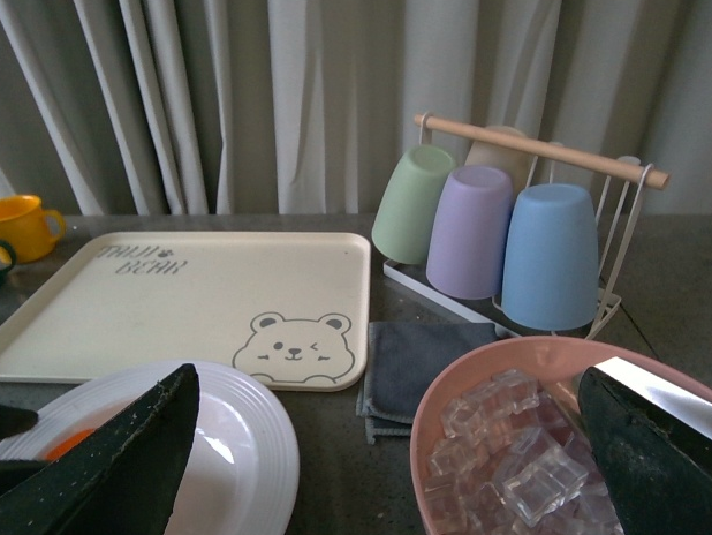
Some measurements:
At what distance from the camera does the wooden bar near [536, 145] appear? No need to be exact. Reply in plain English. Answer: 41 cm, roughly.
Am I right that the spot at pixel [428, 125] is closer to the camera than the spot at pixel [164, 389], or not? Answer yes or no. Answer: no
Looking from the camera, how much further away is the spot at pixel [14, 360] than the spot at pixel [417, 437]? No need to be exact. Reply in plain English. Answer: About 19 cm.
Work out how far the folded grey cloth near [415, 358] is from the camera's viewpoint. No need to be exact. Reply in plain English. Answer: Depth: 41 cm.
